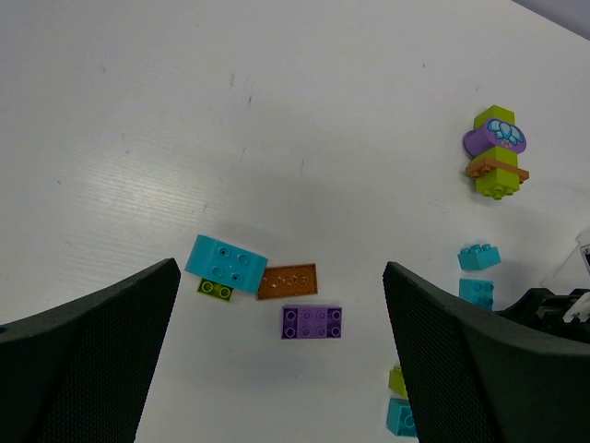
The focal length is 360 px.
<question>Reading the image from left to right, which do you come to first, the purple brick at [304, 320] or the small lime brick at [396, 385]?</question>
<answer>the purple brick</answer>
<question>Suppose the purple brick at [304, 320] gets carried past the small lime brick at [396, 385] to its far side. Would it go left or right across the image?</question>
<answer>right</answer>
